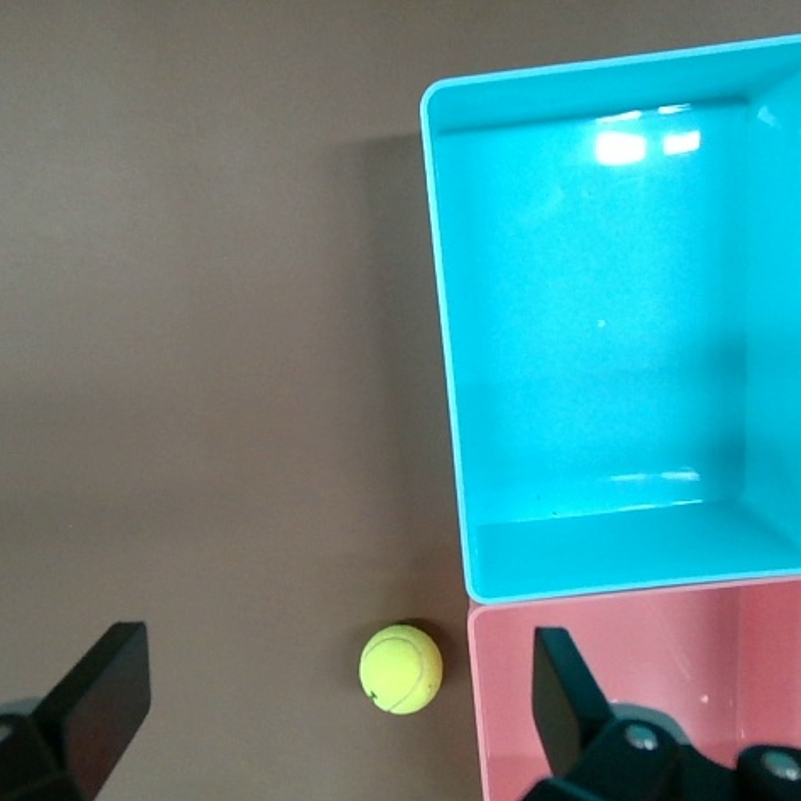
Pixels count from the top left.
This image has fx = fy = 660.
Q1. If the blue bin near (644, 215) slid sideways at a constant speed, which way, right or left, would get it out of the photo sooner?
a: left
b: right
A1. b

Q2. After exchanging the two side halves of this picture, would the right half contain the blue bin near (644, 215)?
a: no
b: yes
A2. a

